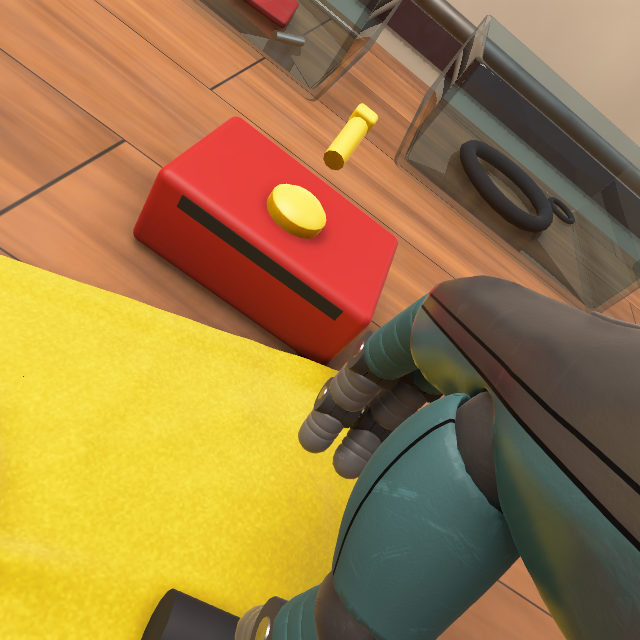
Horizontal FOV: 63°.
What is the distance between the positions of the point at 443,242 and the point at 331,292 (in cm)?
27.1

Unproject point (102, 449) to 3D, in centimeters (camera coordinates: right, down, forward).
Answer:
(-9.2, 5.5, 22.0)

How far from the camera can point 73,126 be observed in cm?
33.0

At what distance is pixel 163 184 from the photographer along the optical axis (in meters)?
0.270

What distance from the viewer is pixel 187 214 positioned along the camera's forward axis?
278 mm

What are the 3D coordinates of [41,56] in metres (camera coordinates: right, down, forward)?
(-0.188, -0.178, 0.352)

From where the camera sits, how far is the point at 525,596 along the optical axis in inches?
12.09

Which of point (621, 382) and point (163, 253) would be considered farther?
point (163, 253)

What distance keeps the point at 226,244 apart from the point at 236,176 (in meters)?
0.044

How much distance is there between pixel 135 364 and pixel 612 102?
3.635 ft

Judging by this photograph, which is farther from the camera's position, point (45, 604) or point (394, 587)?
point (45, 604)

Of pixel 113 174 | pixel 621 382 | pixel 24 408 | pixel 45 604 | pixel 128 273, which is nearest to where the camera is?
pixel 621 382

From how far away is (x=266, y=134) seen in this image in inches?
17.90

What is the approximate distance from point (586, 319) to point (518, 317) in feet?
0.037

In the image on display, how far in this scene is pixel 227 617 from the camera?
0.187 meters

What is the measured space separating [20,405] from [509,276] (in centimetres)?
48.3

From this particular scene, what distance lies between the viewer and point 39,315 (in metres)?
0.240

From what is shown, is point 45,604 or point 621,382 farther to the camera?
point 45,604

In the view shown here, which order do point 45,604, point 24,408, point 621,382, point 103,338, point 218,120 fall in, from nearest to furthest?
point 621,382 → point 45,604 → point 24,408 → point 103,338 → point 218,120

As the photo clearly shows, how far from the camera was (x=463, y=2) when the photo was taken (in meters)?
0.991

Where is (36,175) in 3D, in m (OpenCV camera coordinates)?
(-0.158, -0.081, 0.291)

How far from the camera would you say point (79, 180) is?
30.6 centimetres

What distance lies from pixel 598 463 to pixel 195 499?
200 millimetres
